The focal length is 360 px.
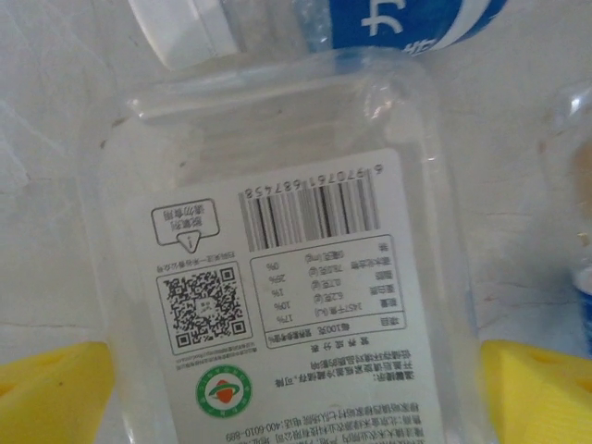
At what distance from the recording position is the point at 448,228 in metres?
0.130

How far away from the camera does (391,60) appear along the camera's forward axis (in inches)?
4.96

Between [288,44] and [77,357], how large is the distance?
0.114m

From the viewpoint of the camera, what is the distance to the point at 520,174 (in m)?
0.129

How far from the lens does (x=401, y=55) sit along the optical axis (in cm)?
12.7

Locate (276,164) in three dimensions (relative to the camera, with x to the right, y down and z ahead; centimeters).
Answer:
(-0.5, -2.0, 12.6)

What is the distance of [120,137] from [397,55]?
0.102m

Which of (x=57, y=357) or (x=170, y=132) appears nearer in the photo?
(x=57, y=357)

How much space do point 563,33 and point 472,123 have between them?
0.044 meters

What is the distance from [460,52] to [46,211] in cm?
15.9

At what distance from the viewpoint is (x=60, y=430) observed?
2.90 inches

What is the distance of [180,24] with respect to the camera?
8.4 cm

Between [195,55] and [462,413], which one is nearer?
[195,55]

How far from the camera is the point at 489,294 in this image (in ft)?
0.430

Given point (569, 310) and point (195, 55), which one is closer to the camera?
point (195, 55)

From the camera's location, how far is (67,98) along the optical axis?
5.05 inches

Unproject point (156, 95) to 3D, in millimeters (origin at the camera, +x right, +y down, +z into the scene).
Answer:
(-47, -45, 128)
